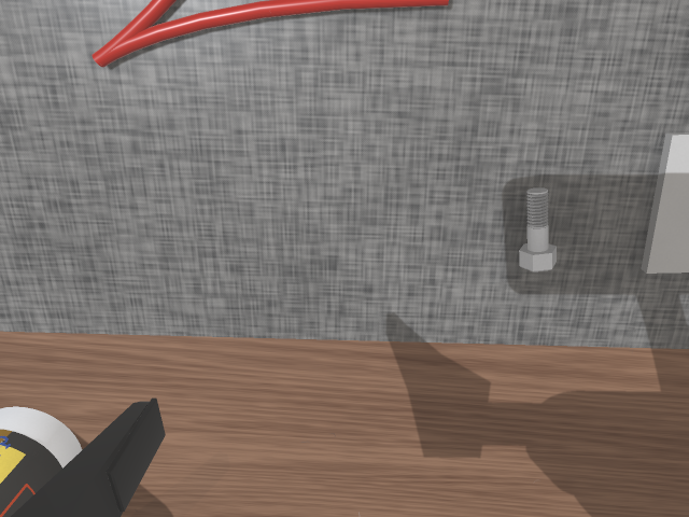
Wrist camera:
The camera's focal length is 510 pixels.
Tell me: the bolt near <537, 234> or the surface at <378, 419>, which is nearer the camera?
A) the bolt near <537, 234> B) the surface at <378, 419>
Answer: A
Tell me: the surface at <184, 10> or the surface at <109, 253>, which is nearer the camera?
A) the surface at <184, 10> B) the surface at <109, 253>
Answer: A
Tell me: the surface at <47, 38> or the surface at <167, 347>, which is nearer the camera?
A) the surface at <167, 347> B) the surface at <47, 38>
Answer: B
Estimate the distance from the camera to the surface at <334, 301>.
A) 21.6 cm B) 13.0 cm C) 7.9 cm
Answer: A
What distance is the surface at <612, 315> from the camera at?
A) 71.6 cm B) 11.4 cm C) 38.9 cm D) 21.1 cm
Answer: D
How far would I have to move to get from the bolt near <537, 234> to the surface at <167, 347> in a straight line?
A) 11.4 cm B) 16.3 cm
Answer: B
